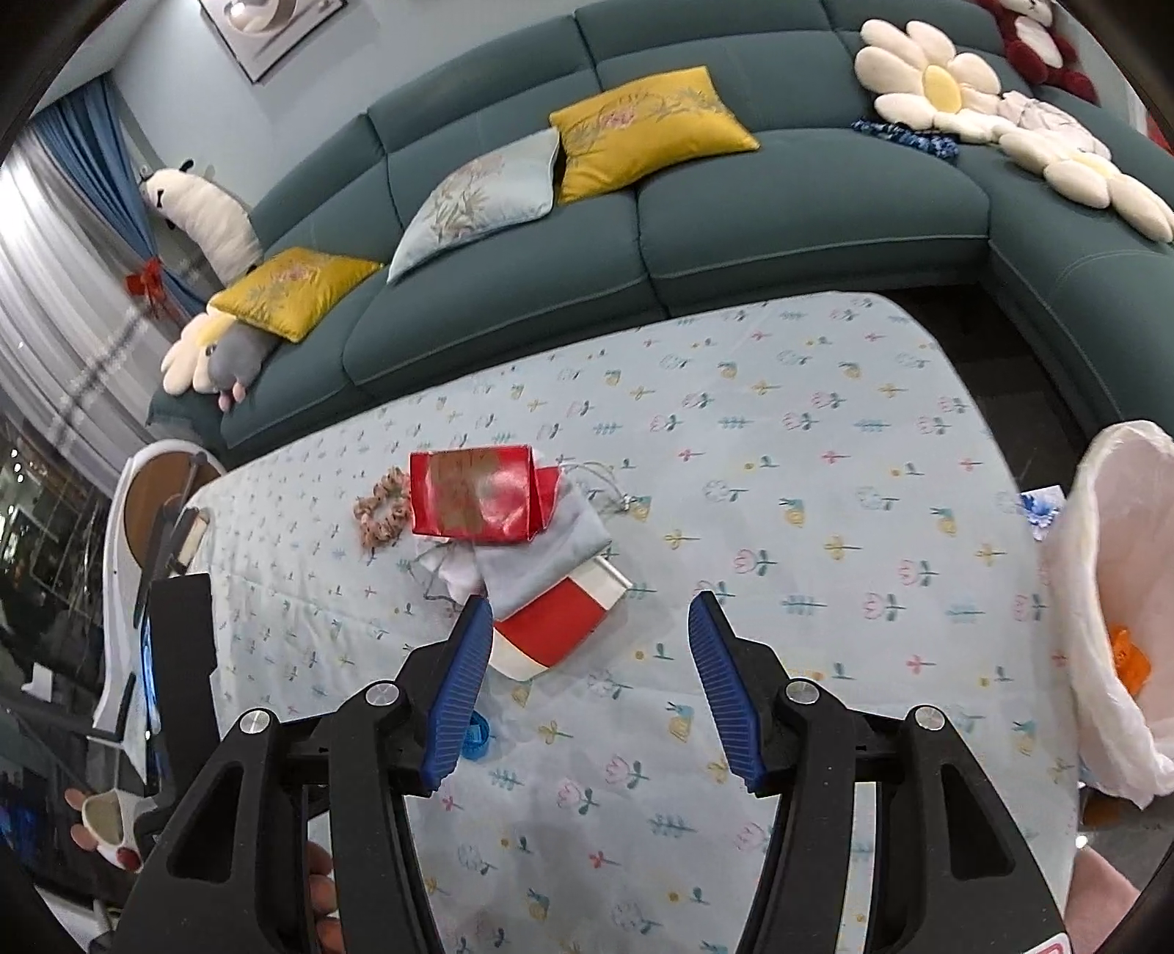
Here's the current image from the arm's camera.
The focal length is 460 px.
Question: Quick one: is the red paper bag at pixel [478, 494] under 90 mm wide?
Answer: yes

